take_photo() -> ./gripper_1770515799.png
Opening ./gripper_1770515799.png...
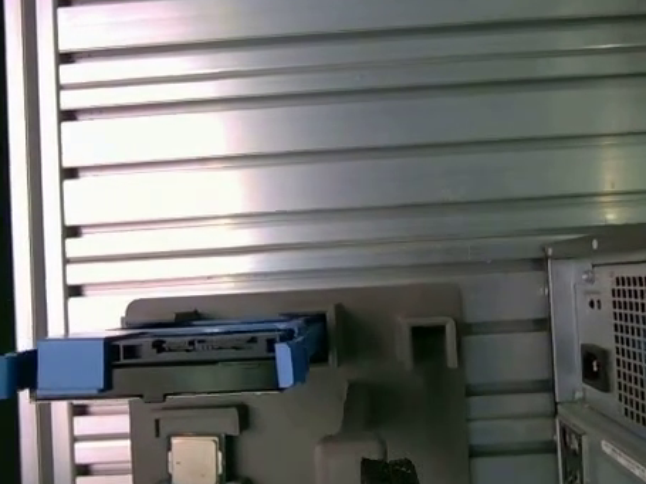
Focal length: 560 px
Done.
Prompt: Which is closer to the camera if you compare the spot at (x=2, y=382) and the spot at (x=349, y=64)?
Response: spot at (x=2, y=382)

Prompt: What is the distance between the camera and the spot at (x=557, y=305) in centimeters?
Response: 34.4

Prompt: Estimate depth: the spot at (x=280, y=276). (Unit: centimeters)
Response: 37.3

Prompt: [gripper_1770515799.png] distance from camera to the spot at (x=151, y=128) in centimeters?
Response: 38.7

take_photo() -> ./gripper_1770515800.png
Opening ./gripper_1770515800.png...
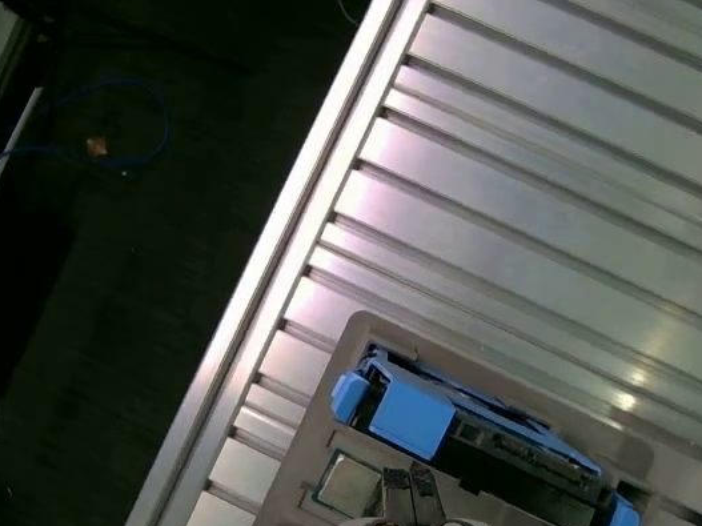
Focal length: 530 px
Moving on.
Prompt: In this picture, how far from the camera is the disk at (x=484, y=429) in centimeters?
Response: 19.2

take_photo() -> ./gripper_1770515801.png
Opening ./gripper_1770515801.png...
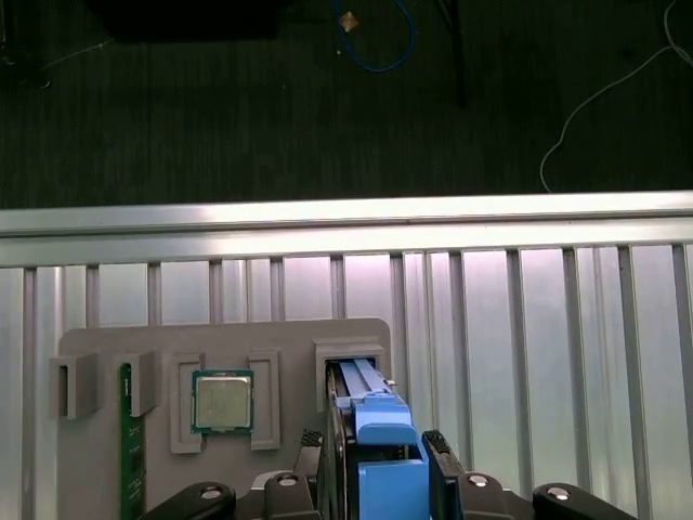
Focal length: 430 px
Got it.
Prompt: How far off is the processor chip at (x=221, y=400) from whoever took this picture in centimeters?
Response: 25.4

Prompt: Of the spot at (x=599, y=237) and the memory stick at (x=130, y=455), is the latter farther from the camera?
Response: nope

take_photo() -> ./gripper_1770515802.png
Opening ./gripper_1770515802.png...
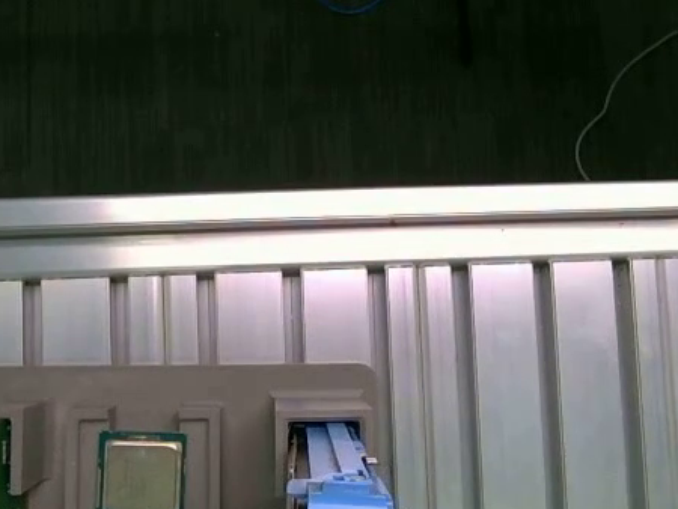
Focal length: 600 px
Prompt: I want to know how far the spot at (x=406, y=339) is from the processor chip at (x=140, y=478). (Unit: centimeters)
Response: 13.2

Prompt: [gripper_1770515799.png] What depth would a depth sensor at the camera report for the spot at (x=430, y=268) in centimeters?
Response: 36.5

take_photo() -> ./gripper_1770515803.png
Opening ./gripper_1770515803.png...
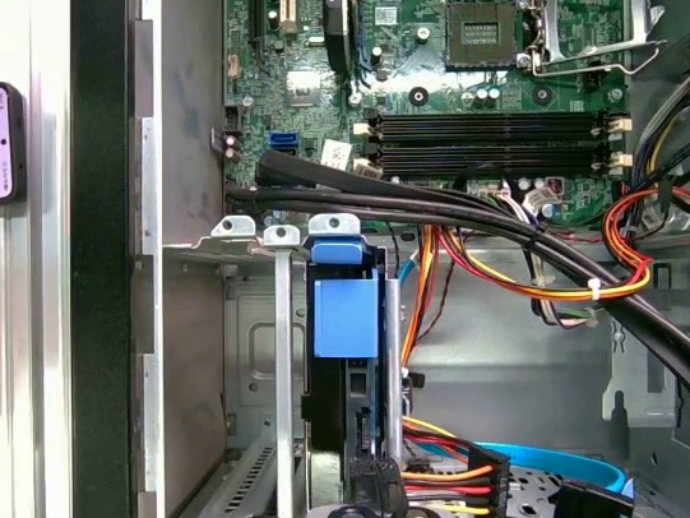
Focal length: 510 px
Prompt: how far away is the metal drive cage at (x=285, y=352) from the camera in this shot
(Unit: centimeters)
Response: 17.1

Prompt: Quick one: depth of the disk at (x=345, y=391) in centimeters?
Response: 17.1

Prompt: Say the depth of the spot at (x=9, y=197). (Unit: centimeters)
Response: 32.6

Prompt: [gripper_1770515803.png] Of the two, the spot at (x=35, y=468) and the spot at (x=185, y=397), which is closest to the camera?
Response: spot at (x=185, y=397)

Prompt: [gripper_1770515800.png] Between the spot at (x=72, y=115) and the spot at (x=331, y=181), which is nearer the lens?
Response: spot at (x=331, y=181)

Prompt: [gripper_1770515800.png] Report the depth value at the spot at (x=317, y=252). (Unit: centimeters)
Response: 35.8

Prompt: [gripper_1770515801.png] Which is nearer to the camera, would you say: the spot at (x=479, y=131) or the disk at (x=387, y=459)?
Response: disk at (x=387, y=459)

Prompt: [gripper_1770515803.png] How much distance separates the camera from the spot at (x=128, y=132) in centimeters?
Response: 15.8

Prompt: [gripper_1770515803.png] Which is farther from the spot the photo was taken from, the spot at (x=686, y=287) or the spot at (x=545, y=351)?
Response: spot at (x=545, y=351)

